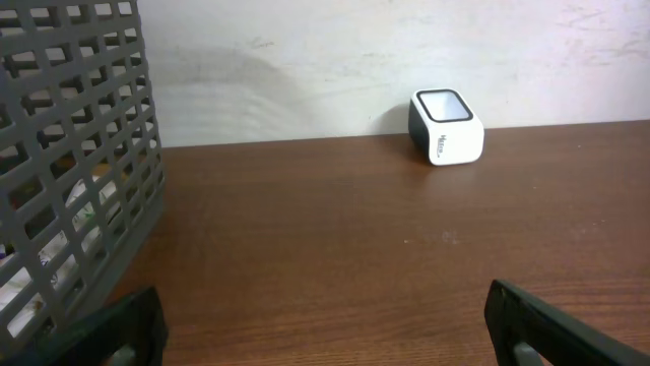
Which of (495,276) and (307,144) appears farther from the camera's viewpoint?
(307,144)

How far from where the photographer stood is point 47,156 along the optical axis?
192 millimetres

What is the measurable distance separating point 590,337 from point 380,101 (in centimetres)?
57.7

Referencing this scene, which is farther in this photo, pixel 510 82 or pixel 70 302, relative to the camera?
pixel 510 82

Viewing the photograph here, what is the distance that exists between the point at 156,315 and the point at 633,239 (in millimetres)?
470

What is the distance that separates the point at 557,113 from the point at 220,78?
0.65m

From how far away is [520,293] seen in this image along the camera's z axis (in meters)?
0.08

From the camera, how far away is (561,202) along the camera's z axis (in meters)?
0.42

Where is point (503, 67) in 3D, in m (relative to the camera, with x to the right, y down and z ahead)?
(0.322, -0.211, 0.592)

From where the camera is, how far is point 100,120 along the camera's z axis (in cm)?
24.0

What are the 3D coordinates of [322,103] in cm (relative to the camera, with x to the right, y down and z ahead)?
(-0.5, -14.8, 60.3)

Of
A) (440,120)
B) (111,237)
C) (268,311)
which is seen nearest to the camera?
(111,237)

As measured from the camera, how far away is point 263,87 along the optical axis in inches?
22.88

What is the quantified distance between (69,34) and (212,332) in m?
0.24

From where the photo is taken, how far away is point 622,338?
26.1cm

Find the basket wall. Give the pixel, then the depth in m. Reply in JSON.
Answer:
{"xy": [71, 153], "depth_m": 0.217}

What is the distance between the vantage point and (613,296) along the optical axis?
0.29 metres

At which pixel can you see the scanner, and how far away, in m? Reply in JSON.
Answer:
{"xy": [446, 126], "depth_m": 0.496}

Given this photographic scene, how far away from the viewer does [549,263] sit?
33.2 centimetres
